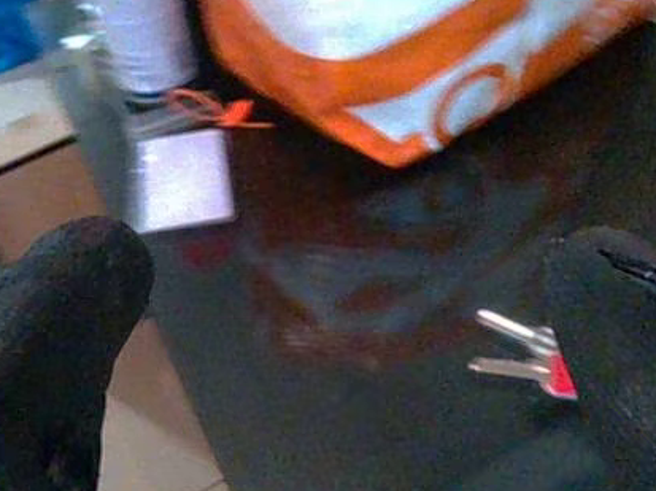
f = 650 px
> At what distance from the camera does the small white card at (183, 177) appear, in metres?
0.395 m.
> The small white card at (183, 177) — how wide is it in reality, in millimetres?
57 mm.
